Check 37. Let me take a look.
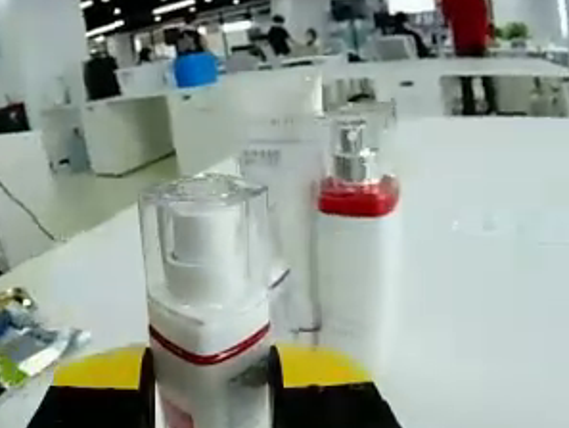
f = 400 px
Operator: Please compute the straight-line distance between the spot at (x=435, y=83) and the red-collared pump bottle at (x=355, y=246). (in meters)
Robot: 2.12 meters
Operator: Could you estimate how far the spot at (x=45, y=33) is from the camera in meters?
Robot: 3.54 meters
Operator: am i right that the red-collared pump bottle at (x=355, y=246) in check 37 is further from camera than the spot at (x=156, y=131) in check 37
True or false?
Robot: false
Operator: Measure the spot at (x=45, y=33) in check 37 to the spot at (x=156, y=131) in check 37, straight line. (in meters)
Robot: 1.79 meters
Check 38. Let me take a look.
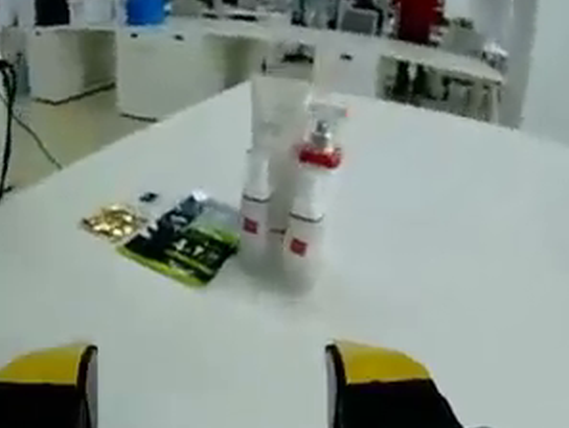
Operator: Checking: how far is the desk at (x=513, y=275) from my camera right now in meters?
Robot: 0.44 meters
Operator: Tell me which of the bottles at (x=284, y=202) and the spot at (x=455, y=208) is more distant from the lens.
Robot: the spot at (x=455, y=208)
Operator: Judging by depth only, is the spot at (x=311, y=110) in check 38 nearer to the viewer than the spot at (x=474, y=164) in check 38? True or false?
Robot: true
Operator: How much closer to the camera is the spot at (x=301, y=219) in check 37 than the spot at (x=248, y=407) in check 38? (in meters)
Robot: 0.06 meters
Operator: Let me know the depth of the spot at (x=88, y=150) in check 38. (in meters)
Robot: 2.37 meters
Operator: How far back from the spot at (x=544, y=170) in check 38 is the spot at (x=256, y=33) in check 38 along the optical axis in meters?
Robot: 1.93 meters
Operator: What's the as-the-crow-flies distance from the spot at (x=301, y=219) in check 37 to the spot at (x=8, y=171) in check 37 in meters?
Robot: 1.88 meters
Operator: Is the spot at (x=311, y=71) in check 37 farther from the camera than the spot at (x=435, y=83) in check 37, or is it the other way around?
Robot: the spot at (x=435, y=83) in check 37
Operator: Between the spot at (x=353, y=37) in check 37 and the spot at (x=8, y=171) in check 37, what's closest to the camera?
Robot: the spot at (x=8, y=171) in check 37
